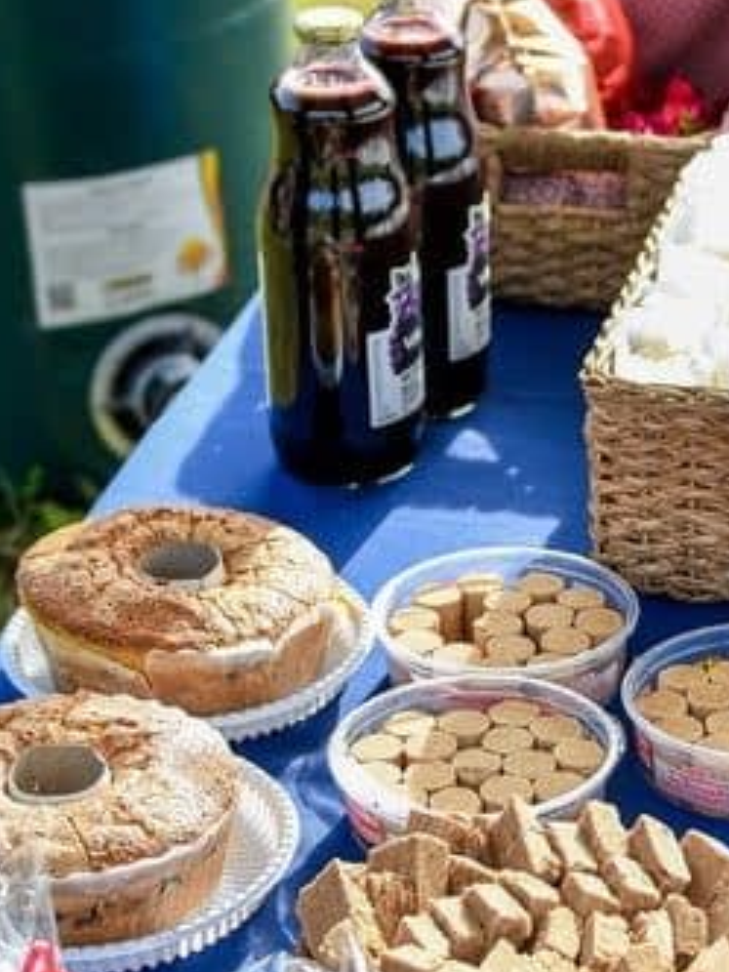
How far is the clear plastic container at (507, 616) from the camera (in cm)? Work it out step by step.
Endpoints: (374, 604), (634, 632)
Physical size ≈ 20.2 cm
Apparent size = sqrt((634 - 374)^2 + (632 - 604)^2) = 262 px
Focal length ≈ 2580 px
Depth = focal length * physical size / apparent size = 2580 * 20.2 / 262 = 198.9 cm
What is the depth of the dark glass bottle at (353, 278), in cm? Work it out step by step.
Endpoints: (329, 11), (353, 488)
Physical size ≈ 39.4 cm
Apparent size = sqrt((353 - 329)^2 + (488 - 11)^2) = 478 px
Depth = focal length * physical size / apparent size = 2580 * 39.4 / 478 = 212.7 cm
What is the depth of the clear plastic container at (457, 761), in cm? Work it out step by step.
Endpoints: (330, 772), (620, 729)
Physical size ≈ 20.7 cm
Apparent size = sqrt((620 - 330)^2 + (772 - 729)^2) = 293 px
Depth = focal length * physical size / apparent size = 2580 * 20.7 / 293 = 182.3 cm
